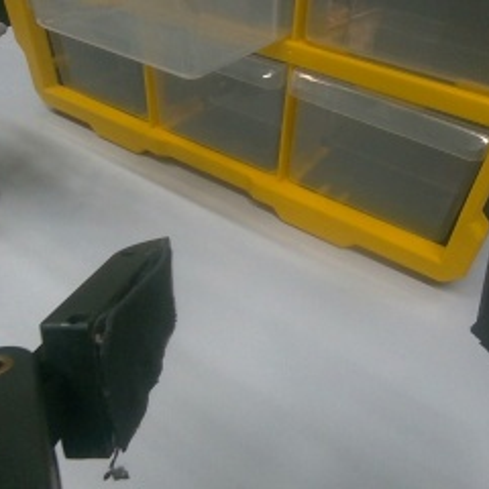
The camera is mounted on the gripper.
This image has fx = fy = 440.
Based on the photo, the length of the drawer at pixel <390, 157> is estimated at 11 centimeters.
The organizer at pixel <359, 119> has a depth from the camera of 24 centimeters.
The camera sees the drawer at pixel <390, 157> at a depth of 26 centimeters.
